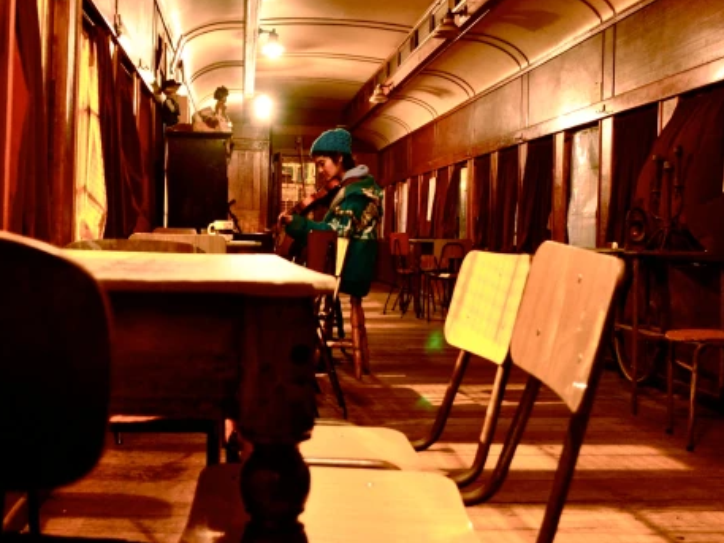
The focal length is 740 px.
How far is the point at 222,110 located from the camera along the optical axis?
8.84 m

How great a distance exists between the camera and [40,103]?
3.38 metres

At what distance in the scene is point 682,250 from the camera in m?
5.26

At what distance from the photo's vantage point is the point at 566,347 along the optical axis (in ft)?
4.46

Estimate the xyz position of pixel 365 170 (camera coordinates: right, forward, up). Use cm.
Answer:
(2, 530, 73)

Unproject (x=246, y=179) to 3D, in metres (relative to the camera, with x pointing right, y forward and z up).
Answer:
(-2.38, 15.22, 1.90)

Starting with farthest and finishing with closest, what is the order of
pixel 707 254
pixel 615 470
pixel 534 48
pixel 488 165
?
pixel 488 165
pixel 534 48
pixel 707 254
pixel 615 470

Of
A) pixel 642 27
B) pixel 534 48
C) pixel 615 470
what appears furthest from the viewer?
pixel 534 48

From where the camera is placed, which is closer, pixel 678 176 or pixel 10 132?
pixel 10 132

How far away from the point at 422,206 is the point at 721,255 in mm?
9197

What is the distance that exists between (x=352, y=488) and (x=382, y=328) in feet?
23.9

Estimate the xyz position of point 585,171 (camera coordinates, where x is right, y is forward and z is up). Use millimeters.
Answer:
(2229, 7385, 1000)

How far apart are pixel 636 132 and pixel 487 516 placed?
448 cm

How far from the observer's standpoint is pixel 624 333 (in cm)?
613

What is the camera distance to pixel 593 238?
7233 mm

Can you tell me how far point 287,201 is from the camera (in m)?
18.0

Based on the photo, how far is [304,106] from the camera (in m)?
15.5

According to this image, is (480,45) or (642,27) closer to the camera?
(642,27)

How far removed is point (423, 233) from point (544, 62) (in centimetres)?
594

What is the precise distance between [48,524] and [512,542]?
165cm

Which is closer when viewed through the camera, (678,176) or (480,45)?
(678,176)

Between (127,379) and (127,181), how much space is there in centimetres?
499

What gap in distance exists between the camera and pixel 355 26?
30.9ft
